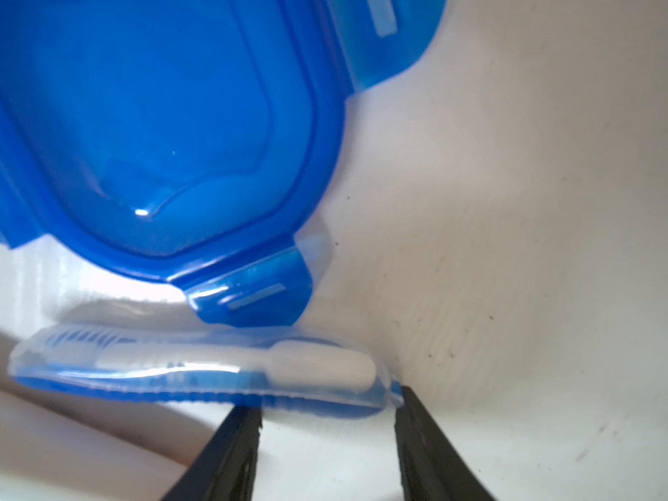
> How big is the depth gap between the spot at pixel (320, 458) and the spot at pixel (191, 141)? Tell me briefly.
Roughly 47mm.
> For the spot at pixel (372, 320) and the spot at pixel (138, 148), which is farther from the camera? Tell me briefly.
The spot at pixel (372, 320), it's more distant.
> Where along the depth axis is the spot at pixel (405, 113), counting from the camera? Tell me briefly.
That's 76mm.
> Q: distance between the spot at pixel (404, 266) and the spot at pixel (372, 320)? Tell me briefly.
~20mm
